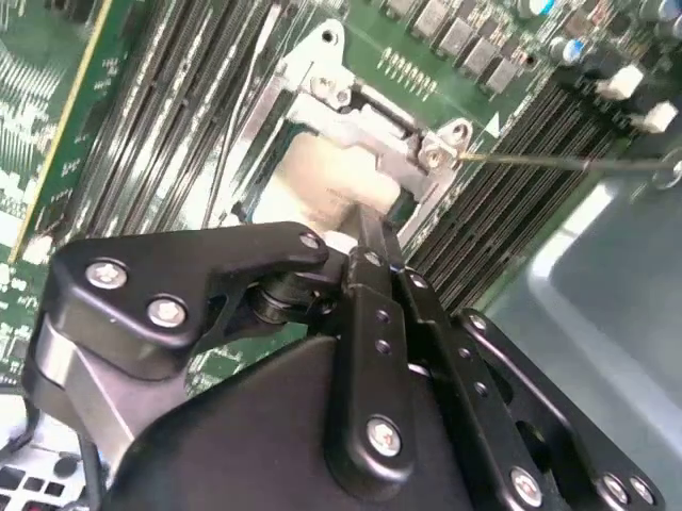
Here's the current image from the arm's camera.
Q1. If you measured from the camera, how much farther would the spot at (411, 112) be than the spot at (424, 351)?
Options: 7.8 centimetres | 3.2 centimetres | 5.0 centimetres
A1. 5.0 centimetres

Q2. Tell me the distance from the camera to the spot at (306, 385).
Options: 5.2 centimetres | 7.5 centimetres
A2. 7.5 centimetres

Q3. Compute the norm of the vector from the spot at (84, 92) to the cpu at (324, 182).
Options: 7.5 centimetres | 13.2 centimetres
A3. 7.5 centimetres

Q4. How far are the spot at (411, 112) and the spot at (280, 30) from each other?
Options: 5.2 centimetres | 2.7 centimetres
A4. 5.2 centimetres

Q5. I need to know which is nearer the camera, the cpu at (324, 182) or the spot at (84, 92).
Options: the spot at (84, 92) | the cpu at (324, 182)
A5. the spot at (84, 92)

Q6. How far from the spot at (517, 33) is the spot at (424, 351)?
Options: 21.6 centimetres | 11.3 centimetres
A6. 11.3 centimetres

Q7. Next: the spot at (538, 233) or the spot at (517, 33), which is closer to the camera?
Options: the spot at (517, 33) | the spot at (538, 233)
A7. the spot at (517, 33)

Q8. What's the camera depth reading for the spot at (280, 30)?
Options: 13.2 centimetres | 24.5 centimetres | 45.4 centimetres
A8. 13.2 centimetres

